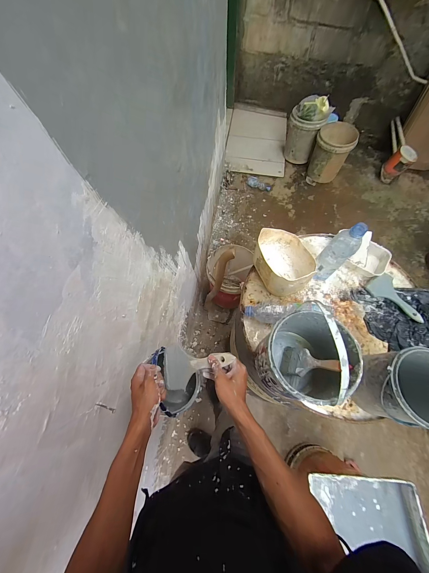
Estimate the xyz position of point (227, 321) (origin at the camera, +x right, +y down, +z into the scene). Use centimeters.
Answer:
(9.5, 25.4, 163.3)

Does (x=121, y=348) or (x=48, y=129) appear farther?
(x=121, y=348)

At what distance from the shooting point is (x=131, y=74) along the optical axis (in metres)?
0.417

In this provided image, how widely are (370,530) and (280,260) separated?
3.398 feet

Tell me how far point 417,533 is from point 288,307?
961 millimetres

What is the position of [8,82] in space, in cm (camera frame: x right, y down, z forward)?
(-19.5, -19.3, 21.2)

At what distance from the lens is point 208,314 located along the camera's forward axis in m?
1.672

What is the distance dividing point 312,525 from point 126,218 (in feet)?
2.033

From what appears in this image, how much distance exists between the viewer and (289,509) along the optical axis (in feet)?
1.163

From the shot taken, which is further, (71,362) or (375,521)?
(375,521)

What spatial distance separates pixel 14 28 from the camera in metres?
0.211

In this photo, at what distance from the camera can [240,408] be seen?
430 millimetres

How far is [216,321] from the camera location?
1.649 m

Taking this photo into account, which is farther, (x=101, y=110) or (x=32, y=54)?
(x=101, y=110)

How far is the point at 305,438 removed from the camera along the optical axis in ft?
4.453

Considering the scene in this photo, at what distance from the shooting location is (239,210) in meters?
2.122

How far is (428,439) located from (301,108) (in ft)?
8.656

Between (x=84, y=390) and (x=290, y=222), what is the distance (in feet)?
6.618

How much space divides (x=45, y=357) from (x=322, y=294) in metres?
0.707

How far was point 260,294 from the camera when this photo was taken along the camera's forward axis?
71.7 cm

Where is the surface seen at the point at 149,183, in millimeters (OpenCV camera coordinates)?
(-165, -263, 574)

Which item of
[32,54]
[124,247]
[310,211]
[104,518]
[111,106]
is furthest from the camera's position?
[310,211]

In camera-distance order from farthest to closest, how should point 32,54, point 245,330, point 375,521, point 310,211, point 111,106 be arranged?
point 310,211 > point 375,521 > point 245,330 > point 111,106 > point 32,54
